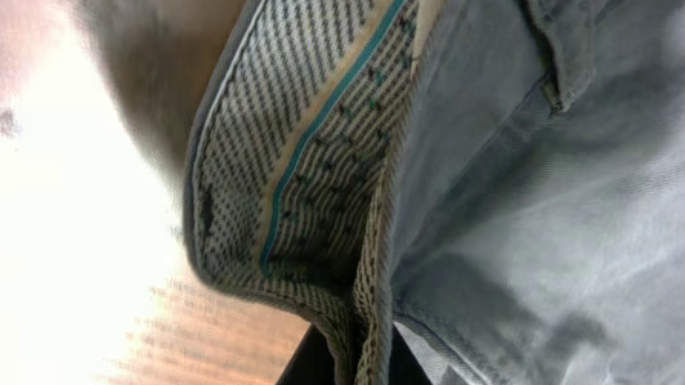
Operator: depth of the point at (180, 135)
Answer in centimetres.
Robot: 8.1 cm
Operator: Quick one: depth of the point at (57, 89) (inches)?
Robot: 2.8 in
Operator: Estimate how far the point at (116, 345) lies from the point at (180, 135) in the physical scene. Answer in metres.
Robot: 0.065 m
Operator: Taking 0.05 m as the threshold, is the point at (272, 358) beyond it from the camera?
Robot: yes
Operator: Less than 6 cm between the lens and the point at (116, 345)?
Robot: no
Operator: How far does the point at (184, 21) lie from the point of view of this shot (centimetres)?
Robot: 7.0 cm
